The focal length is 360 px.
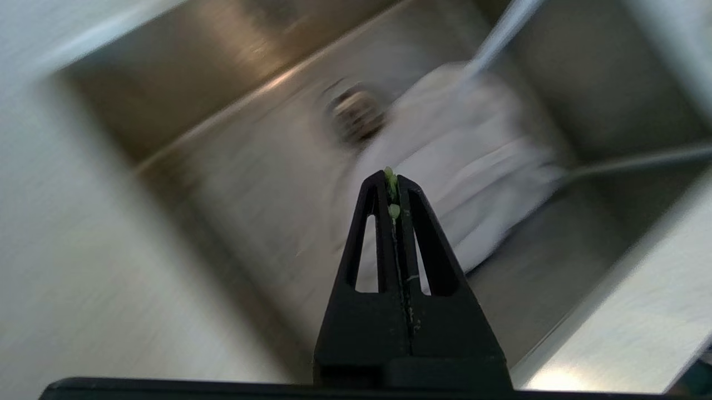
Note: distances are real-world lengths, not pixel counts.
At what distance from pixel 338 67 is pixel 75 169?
0.38 meters

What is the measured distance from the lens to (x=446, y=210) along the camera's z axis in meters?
0.53

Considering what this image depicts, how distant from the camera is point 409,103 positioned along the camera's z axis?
1.826 ft

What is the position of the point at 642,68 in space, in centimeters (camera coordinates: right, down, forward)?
(33.4, -15.7, 41.9)

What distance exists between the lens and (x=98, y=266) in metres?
0.25

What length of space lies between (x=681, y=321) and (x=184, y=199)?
555 mm

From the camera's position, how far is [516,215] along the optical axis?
559mm

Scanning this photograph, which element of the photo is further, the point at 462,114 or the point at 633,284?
the point at 462,114

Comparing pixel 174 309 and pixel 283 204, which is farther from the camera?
pixel 283 204

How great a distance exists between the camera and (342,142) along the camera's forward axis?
53.2 centimetres

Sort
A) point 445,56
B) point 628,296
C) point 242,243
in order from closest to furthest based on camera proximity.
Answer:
point 628,296
point 242,243
point 445,56

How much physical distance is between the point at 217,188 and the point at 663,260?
50.9cm

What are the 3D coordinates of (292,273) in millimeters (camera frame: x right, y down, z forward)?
(-91, 101, 504)

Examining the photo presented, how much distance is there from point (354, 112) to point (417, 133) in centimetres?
10.1

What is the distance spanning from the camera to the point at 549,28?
0.48 m

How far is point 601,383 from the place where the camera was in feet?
1.02

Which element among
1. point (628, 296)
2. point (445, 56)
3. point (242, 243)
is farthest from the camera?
point (445, 56)

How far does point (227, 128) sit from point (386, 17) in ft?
0.99

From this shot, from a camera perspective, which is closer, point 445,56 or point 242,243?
point 242,243

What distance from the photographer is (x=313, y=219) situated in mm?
513

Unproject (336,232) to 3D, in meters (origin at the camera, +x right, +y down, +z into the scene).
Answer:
(-0.031, 0.044, 0.516)

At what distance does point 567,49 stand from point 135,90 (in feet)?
1.70

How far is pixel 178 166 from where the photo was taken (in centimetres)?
46.8
